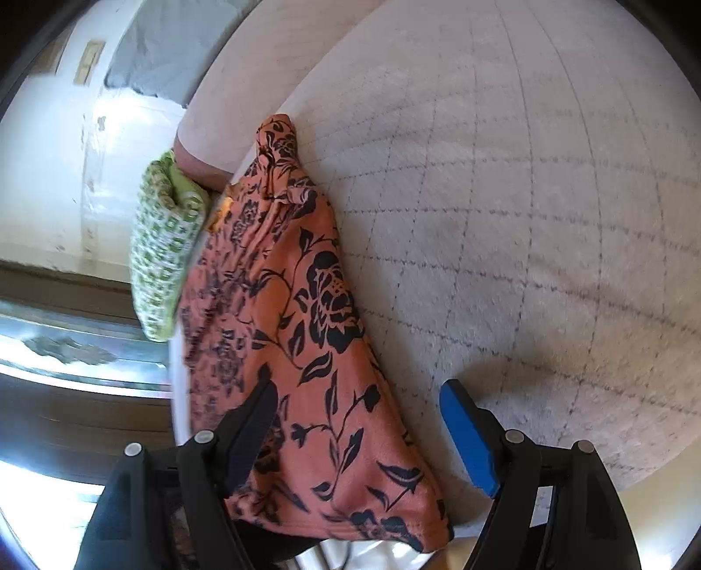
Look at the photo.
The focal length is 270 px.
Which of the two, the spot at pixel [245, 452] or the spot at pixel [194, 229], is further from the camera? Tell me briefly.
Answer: Looks like the spot at pixel [194, 229].
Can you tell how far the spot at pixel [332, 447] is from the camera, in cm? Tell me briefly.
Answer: Estimated at 15 centimeters.
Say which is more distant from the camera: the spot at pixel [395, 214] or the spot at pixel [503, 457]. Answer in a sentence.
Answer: The spot at pixel [395, 214], it's more distant.
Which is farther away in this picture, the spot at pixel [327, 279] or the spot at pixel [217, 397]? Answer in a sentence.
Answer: The spot at pixel [217, 397], it's more distant.
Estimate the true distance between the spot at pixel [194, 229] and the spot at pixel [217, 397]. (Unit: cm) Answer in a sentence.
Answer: It comes to 47 centimeters.
